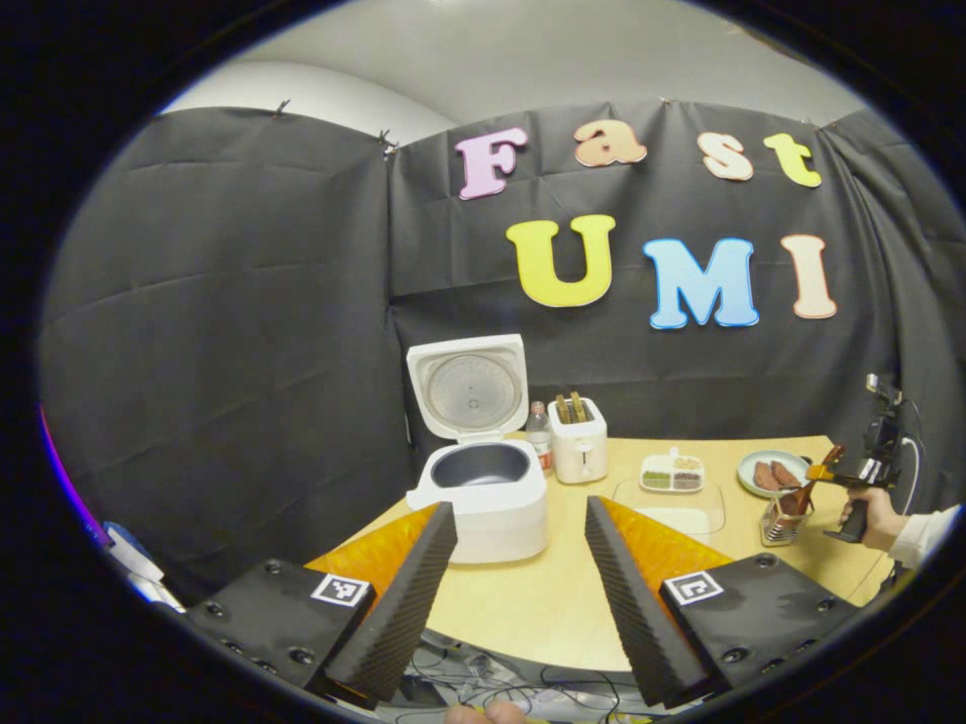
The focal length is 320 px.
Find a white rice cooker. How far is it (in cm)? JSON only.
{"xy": [483, 494], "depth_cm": 50.2}
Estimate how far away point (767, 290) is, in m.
0.787
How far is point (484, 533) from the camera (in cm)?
48.8
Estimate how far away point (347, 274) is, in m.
1.014
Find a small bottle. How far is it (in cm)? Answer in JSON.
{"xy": [538, 429], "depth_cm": 82.1}
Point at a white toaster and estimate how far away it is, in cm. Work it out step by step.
Location: (576, 449)
Endpoints: (550, 442), (607, 433)
Apparent size = √((607 - 550)² + (442 - 433)²) = 58 px
Real size ≈ 14.3 cm
Depth = focal length × real size / apparent size = 320 × 14.3 / 58 = 78.9 cm
